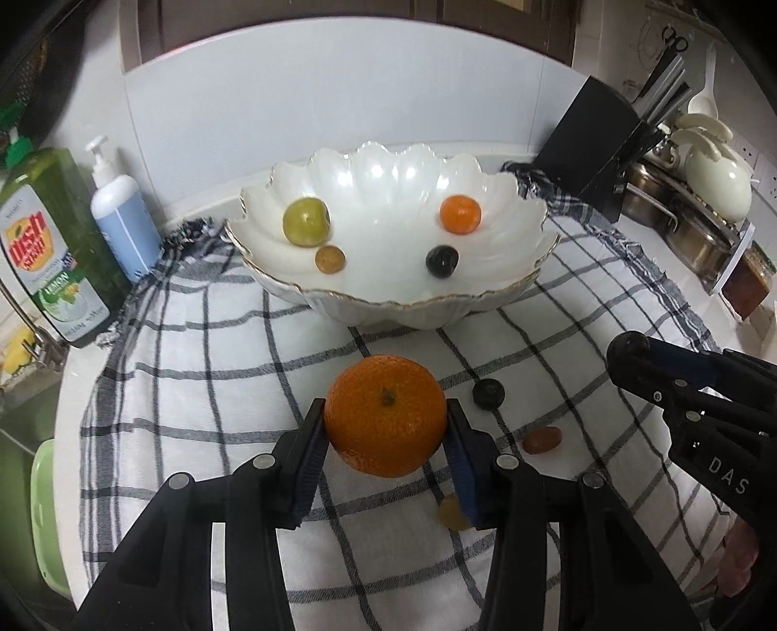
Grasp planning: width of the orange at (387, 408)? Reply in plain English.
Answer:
Measured across, the orange at (387, 408) comes to 4.3 cm.
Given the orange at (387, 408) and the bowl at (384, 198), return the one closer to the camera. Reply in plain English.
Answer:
In the depth comparison of the orange at (387, 408) and the bowl at (384, 198), the closer one is the orange.
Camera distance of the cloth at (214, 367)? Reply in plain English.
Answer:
From where the picture was taken, the cloth at (214, 367) is about 20.6 cm away.
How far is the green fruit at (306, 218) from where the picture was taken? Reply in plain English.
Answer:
The green fruit at (306, 218) is at a depth of 25.5 cm.
